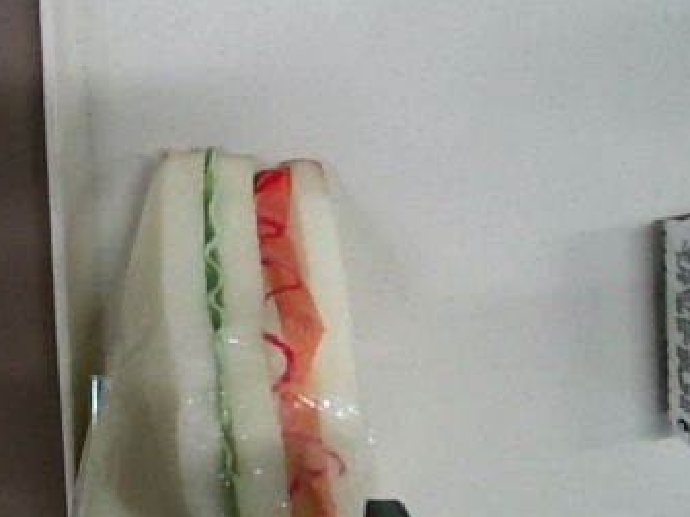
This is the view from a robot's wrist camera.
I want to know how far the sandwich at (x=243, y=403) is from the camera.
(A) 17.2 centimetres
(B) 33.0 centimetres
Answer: (A) 17.2 centimetres
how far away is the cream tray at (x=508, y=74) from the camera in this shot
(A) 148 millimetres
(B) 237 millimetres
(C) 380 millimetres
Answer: (B) 237 millimetres
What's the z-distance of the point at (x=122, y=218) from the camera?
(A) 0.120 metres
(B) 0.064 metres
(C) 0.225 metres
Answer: (C) 0.225 metres
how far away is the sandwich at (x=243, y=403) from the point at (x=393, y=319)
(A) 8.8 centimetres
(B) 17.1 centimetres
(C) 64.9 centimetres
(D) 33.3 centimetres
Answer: (A) 8.8 centimetres
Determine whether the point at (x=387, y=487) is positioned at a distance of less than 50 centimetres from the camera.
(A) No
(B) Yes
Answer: (B) Yes
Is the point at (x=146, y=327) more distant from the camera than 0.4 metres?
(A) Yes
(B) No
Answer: (B) No
